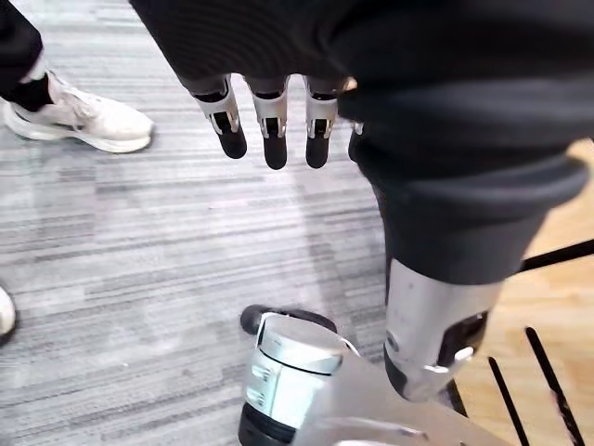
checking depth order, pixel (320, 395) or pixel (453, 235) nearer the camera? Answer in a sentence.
It's pixel (453, 235).
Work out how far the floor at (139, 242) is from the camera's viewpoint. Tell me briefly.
Roughly 0.595 m.
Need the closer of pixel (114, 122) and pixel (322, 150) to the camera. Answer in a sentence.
Pixel (322, 150) sits closer.
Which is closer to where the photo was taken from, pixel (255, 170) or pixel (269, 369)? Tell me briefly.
Pixel (269, 369), it seems.
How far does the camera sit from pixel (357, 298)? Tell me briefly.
Estimated at 0.680 m.
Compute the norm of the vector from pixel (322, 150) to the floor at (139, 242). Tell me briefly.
approx 0.559 m
